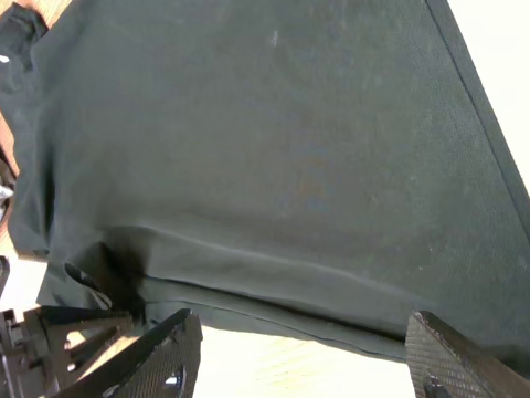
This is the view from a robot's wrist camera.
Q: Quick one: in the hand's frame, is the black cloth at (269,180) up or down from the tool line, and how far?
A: Down 36 mm.
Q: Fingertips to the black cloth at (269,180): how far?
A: About 202 mm.
